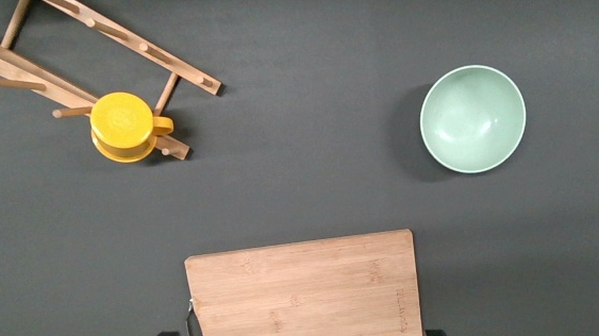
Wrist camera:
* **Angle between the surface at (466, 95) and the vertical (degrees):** 69 deg
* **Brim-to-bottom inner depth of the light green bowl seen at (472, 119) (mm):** 37 mm
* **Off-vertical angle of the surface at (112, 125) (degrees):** 63 deg
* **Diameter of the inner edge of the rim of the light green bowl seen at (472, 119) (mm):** 123 mm
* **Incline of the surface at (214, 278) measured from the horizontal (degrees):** 0 deg
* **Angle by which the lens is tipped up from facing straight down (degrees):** 6 deg
